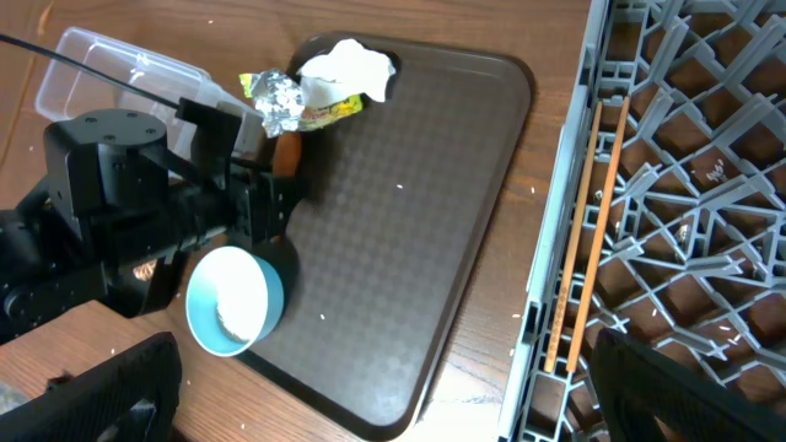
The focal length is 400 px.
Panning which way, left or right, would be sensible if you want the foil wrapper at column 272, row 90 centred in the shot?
left
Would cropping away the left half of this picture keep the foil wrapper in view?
no
